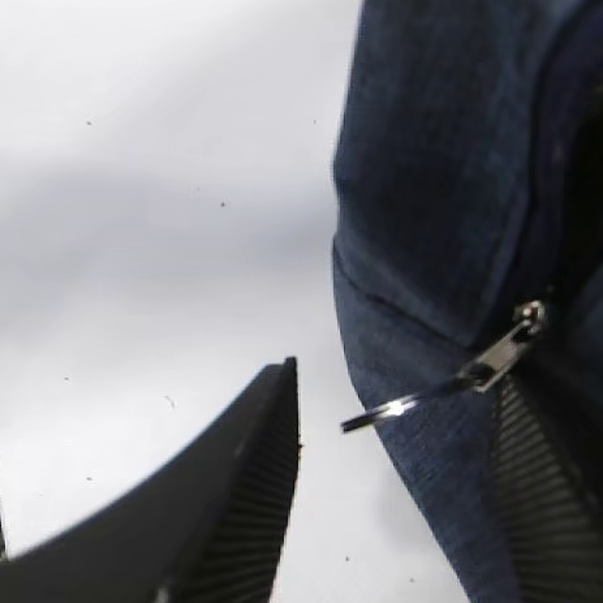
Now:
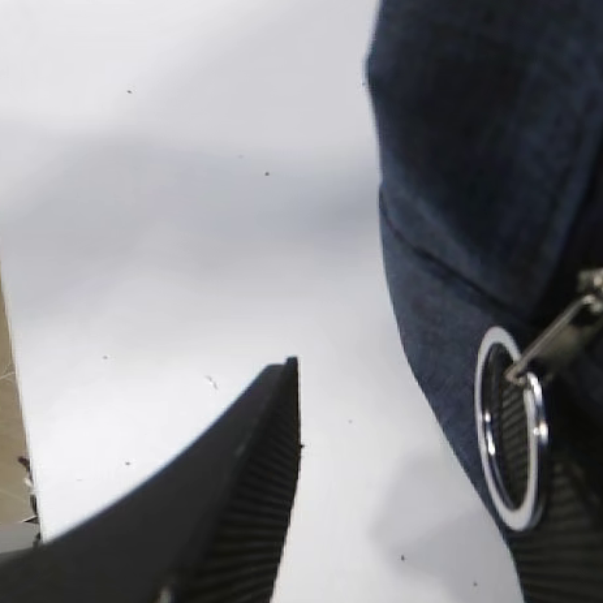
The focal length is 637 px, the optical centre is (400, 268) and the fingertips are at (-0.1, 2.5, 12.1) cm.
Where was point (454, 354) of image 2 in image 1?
[396, 377]
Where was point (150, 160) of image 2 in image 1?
[111, 189]
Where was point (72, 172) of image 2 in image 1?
[33, 200]
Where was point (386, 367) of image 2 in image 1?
[333, 384]
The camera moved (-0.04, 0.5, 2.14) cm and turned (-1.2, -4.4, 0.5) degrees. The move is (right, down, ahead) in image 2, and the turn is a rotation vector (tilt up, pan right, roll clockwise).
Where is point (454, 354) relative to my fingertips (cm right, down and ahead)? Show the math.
Same point in image 1: (396, 377)
Lens distortion: small
Without the rotation = (396, 377) rotated by (1.2, 4.4, -0.5) degrees = (446, 363)
Disparity in y = 363 − 354 = 9 px, too small to triangulate
Depth by eye ≈ 12.9 cm
Right of the camera = (x − centre x) × depth / focal length = (454 − 400) × 12.9 / 637 = 1.1 cm
Down from the camera = (y − centre y) × depth / focal length = (354 − 268) × 12.9 / 637 = 1.7 cm
Offset = (right, down, depth) − fingertips = (1.1, 1.7, 12.9) − (-0.1, 2.5, 12.1) = (1.2, -0.8, 0.8) cm
Would the fingertips close on that exact spot? maybe
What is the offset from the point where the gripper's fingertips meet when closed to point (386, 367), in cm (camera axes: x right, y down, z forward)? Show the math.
Same point in image 1: (333, 384)
Lens distortion: small
Without the rotation = (333, 384) rotated by (1.2, 4.4, -0.5) degrees = (383, 370)
Disparity in x = 383 − 386 = -3 px, too small to triangulate
Depth by eye ≈ 21.6 cm
Right of the camera = (x − centre x) × depth / focal length = (386 − 400) × 21.6 / 637 = -0.5 cm
Down from the camera = (y − centre y) × depth / focal length = (367 − 268) × 21.6 / 637 = 3.4 cm
Offset = (right, down, depth) − fingertips = (-0.5, 3.4, 21.6) − (-0.1, 2.5, 12.1) = (-0.4, 0.9, 9.5) cm
Would the fingertips close on that exact spot? no
